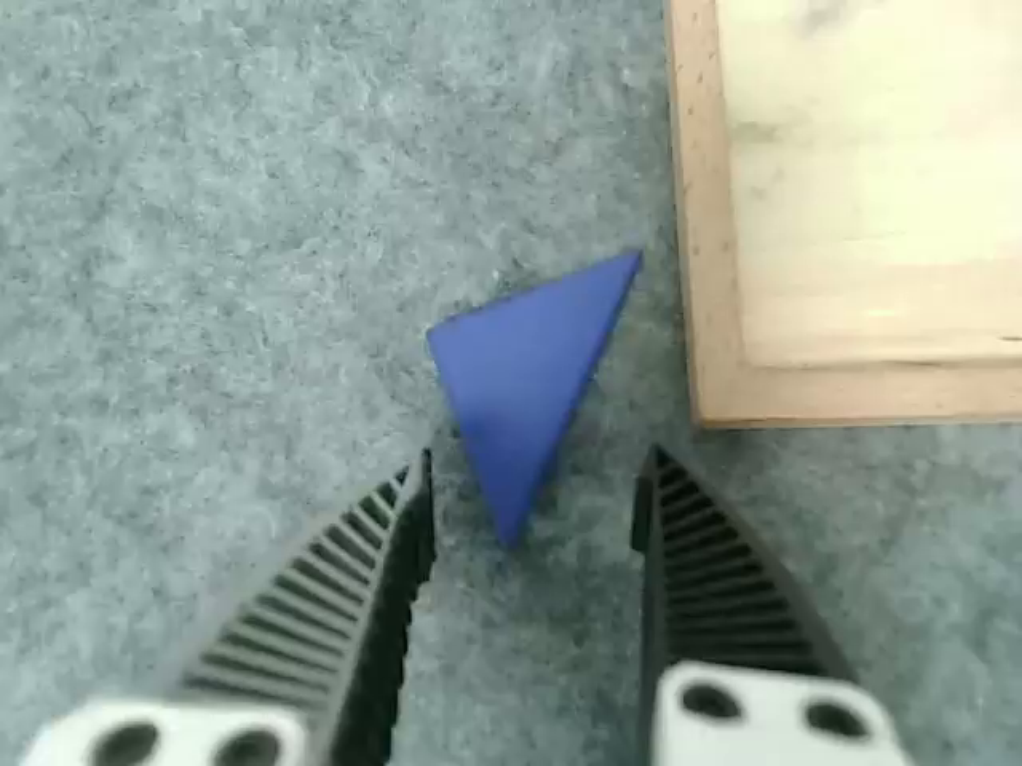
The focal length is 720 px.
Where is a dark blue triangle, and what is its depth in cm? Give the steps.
Pixel: (526, 374)
Opposite edges: (428, 332), (581, 400)
Apparent size = sqrt((581 - 428)^2 + (400 - 332)^2) = 167 px
Actual size: about 2.9 cm
Depth = focal length * actual size / apparent size = 720 * 2.9 / 167 = 12.5 cm
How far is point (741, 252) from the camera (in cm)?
13.6
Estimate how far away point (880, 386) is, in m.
0.133
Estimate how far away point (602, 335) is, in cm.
12.7
